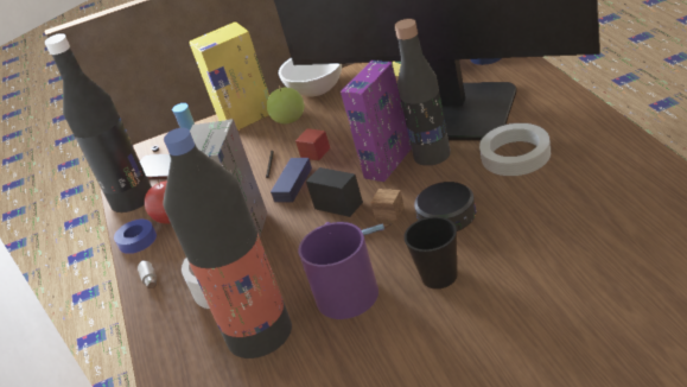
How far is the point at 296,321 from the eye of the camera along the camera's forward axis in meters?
1.099

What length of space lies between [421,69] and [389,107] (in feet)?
0.289

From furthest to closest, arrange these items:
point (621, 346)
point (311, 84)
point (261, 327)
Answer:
point (311, 84)
point (261, 327)
point (621, 346)

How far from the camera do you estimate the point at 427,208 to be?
1.167 m

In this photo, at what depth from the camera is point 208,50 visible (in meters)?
1.447

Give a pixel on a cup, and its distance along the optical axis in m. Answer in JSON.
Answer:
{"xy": [437, 260], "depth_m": 1.044}

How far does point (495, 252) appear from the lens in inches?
43.84

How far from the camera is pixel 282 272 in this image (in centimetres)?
118.5

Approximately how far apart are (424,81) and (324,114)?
326mm

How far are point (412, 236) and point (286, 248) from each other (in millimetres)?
226

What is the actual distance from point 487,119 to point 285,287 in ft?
1.484

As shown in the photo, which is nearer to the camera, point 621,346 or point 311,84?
point 621,346

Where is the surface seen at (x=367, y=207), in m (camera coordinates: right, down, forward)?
(0.036, 0.021, 1.262)

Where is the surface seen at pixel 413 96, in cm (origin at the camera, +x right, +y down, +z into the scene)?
(10.4, -14.4, 123.9)

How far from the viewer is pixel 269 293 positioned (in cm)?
103.0

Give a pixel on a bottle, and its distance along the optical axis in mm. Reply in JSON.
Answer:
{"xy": [100, 133], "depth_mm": 1319}

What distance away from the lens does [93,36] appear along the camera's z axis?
1749 mm

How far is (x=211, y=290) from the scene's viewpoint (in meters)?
0.999

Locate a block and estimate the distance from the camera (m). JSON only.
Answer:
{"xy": [387, 204], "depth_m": 1.205}
